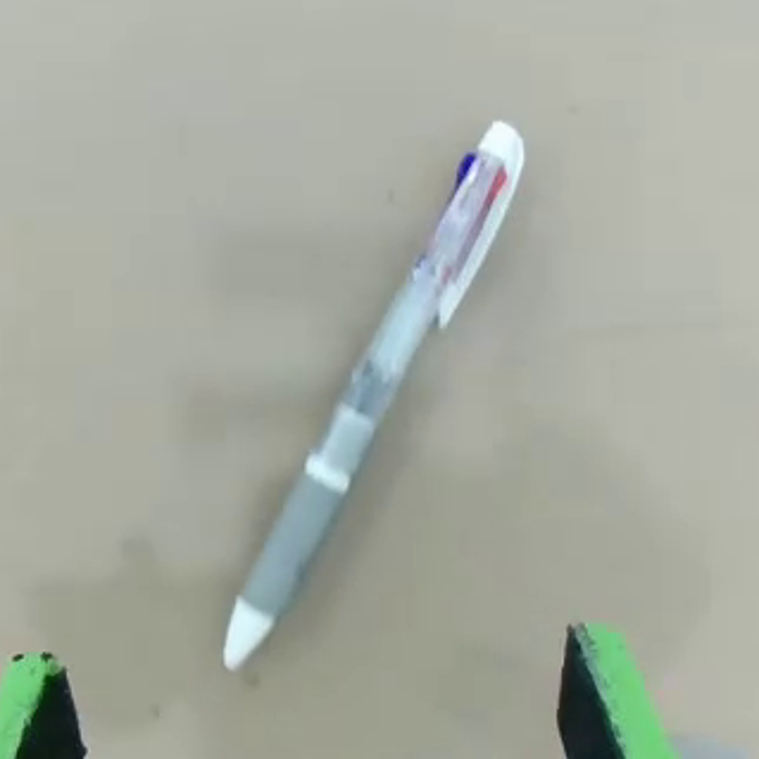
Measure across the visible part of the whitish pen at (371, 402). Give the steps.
Real size: about 14.9 cm
Edge pixels: (231, 669), (515, 130)
Size in pixels = sqrt((515 - 231)^2 + (669 - 130)^2) = 609 px
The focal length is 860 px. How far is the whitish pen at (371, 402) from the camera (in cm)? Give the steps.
Depth = focal length * real size / size in pixels = 860 * 14.9 / 609 = 21.0 cm
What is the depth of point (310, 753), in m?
0.22
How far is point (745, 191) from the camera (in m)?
0.20
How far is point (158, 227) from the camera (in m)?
0.20
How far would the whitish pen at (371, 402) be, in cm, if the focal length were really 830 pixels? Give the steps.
Depth = focal length * real size / size in pixels = 830 * 14.9 / 609 = 20.3 cm
